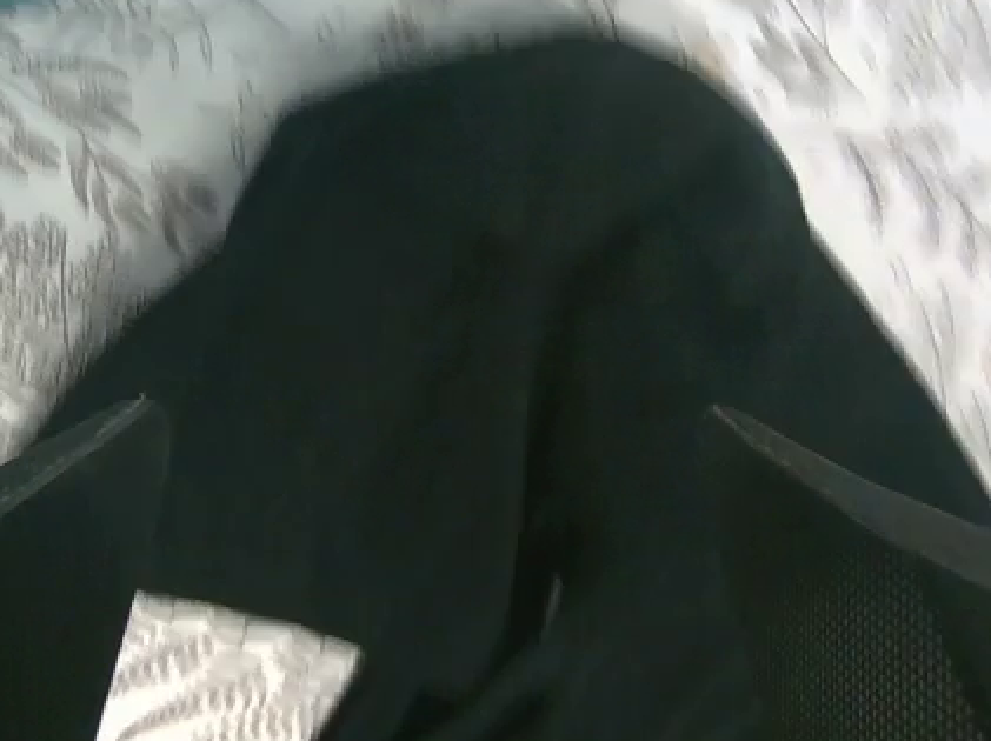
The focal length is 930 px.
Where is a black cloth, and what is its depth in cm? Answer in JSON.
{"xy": [464, 328], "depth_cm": 25.8}
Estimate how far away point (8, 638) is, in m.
0.10
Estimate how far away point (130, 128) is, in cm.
22.8
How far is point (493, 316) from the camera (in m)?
0.26
